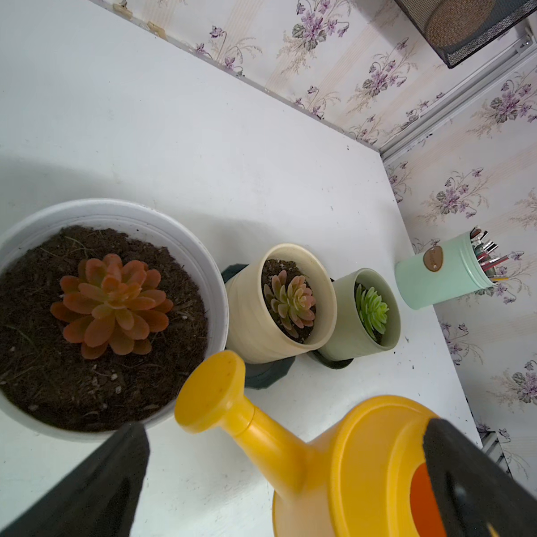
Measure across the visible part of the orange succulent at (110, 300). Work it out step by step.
True span ≈ 5.8 cm
Edges: (106, 255), (116, 353)
Span in the image = √((116 − 106)² + (353 − 255)²) = 99 px
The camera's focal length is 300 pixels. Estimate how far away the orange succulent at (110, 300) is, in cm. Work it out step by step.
Depth = focal length × true span ÷ span in the image = 300 × 5.8 ÷ 99 = 17.6 cm
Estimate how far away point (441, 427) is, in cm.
8.8
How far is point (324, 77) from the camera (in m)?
0.638
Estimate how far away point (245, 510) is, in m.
0.290
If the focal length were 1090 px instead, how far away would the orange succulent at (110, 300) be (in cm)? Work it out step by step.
Depth = focal length × true span ÷ span in the image = 1090 × 5.8 ÷ 99 = 63.9 cm
